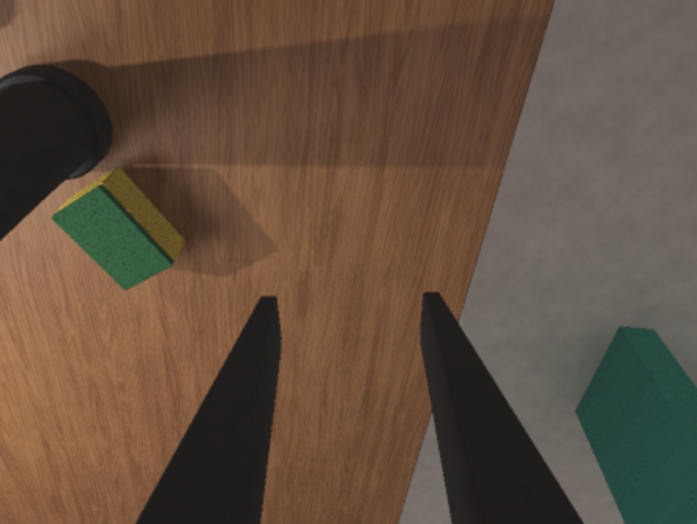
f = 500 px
**Question:** How far is it from the sponge at (120, 229) over to the point at (327, 108)?
A: 393 mm B: 196 mm
**Answer:** B

**Question:** Camera distance of the sponge at (120, 229)?
A: 234 mm B: 410 mm C: 76 mm D: 133 mm
**Answer:** B

**Question:** In terms of distance from the camera, does the point at (354, 48) exceed the point at (54, 390)?
A: No B: Yes
**Answer:** A

**Question:** Depth to the point at (319, 302), please.
A: 261 mm B: 503 mm
**Answer:** B

